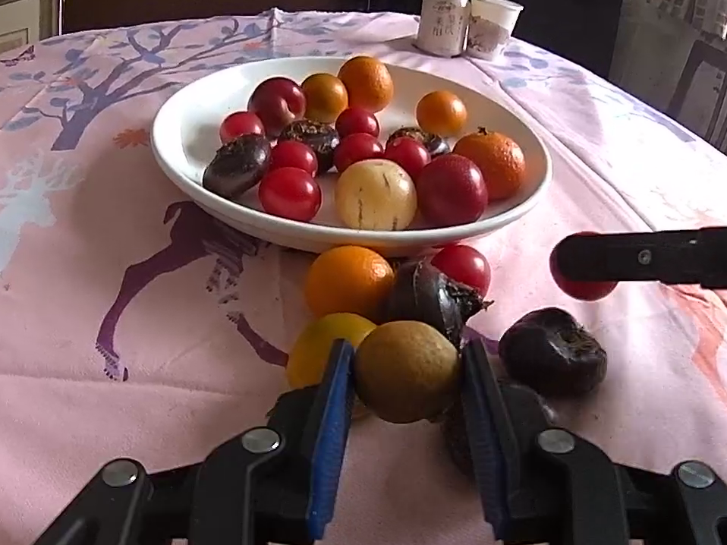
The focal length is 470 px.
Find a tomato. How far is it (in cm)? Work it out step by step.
Location: (464, 267)
Endpoints: (438, 250), (490, 279)
Span in pixels = sqrt((490 - 438)^2 + (279 - 250)^2) = 60 px
Real span: about 2.7 cm
Depth = focal length * real span / span in pixels = 470 * 2.7 / 60 = 21.1 cm
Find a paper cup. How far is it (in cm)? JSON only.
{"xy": [493, 26], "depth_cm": 57.6}
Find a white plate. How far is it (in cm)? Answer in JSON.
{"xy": [186, 119], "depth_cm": 28.1}
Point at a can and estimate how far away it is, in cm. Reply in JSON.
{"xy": [444, 20], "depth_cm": 56.4}
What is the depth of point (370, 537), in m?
0.123
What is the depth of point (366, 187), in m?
0.222
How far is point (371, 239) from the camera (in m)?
0.195
